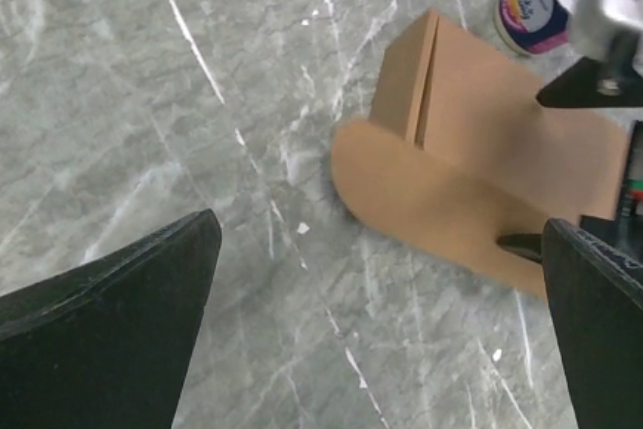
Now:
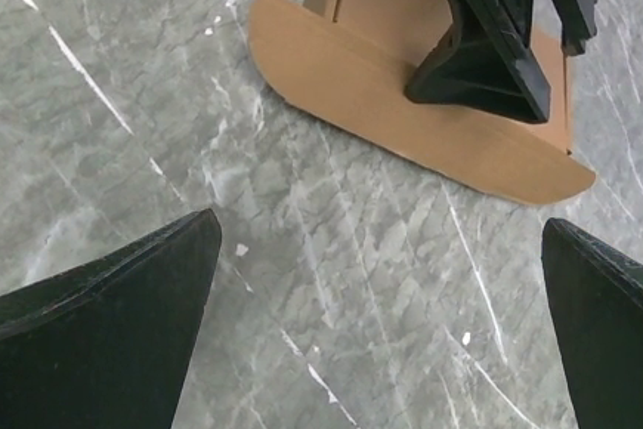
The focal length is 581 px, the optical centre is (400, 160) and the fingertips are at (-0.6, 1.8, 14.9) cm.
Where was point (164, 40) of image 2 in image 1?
[265, 24]
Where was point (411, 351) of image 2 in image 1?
[443, 355]
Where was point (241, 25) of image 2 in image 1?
[335, 22]
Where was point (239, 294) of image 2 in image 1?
[294, 268]
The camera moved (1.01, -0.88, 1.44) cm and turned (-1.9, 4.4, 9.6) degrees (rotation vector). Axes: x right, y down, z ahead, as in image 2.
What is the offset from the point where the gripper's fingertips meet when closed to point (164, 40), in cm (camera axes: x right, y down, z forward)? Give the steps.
Match in image 1: (265, 24)
Lens distortion: small
Without the rotation = (265, 24) rotated by (1.9, -4.4, -9.6) degrees = (193, 29)
Shift in x = 193 - 164 = 29 px
Pixels from centre = 193 - 400 = -207 px
Depth = (focal length * move right - pixels from centre * move ahead) / shift = (581 * 1.01 - (-207) * 1.44) / 29 = (586.81 - (-298.08)) / 29 = 884.89 / 29 = 30.5 cm
Right of the camera = (x - centre x) * depth / focal length = (164 - 400) * 30.5 / 581 = -12.4 cm
Down from the camera = (y - centre y) * depth / focal length = (40 - 160) * 30.5 / 581 = -6.3 cm
From the fingertips = (right, down, depth) - fingertips = (-12.4, -6.3, 30.5) - (-0.6, 1.8, 14.9) = (-11.8, -8.1, 15.6) cm
Is that point where the fingertips would close? no
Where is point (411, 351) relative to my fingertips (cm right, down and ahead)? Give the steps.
Match in image 1: (443, 355)
Lens distortion: small
Without the rotation = (443, 355) rotated by (1.9, -4.4, -9.6) degrees = (428, 327)
Shift in y = 327 - 351 = -24 px
Pixels from centre = 327 - 160 = 167 px
Depth = (focal length * move down - pixels from centre * move ahead) / shift = (581 * (-0.88) - 167 * 1.44) / (-24) = (-511.28 - 240.48) / (-24) = -751.76 / (-24) = 31.3 cm
Right of the camera = (x - centre x) * depth / focal length = (411 - 400) * 31.3 / 581 = 0.6 cm
Down from the camera = (y - centre y) * depth / focal length = (351 - 160) * 31.3 / 581 = 10.3 cm
From the fingertips = (right, down, depth) - fingertips = (0.6, 10.3, 31.3) - (-0.6, 1.8, 14.9) = (1.2, 8.5, 16.4) cm
Is that point where the fingertips would close? no
